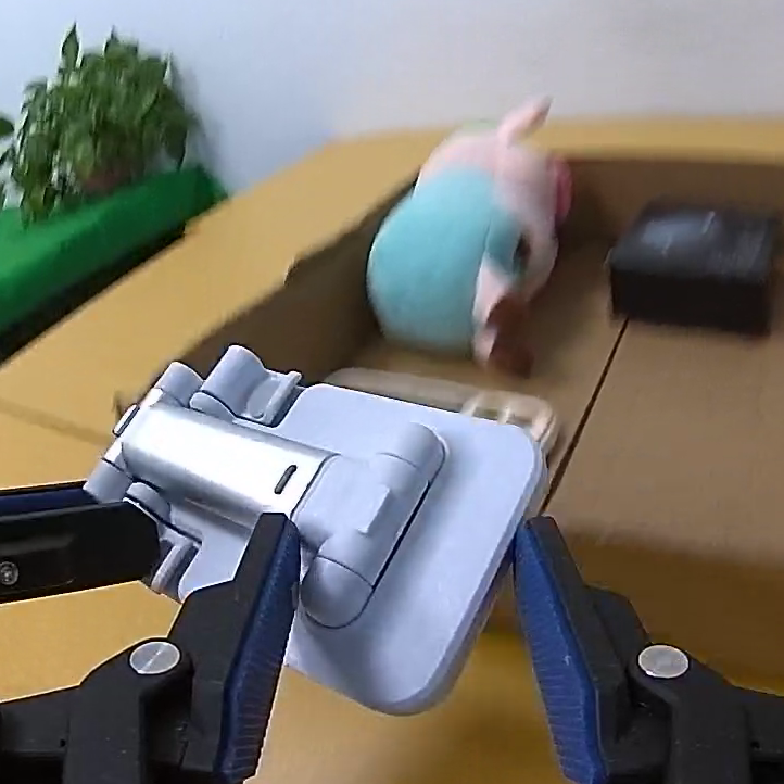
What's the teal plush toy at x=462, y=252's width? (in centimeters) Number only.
10.1
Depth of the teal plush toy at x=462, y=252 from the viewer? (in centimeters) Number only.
37.0
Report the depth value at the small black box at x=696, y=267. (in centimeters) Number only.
36.2
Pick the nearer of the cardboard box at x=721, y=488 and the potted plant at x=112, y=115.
cardboard box
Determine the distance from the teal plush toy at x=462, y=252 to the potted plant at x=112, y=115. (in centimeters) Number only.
103.3
